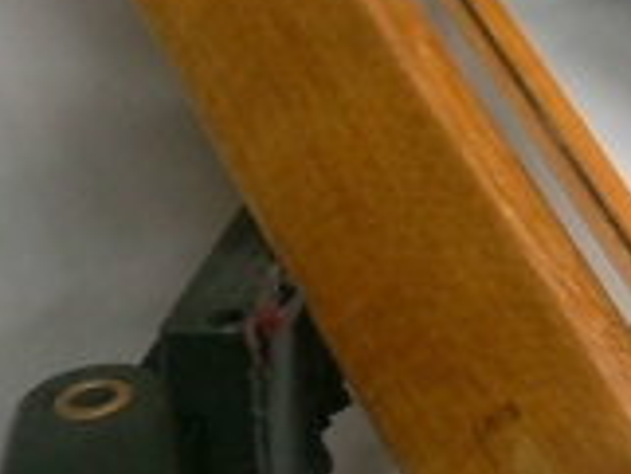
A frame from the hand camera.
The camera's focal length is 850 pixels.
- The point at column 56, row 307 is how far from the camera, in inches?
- 5.6 inches
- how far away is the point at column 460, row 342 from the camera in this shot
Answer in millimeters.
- 78 millimeters
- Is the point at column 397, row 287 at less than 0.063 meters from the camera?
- nope
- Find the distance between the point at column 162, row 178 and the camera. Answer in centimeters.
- 16.1 centimeters
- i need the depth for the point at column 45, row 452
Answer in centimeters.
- 6.7 centimeters
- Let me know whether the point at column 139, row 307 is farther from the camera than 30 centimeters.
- nope
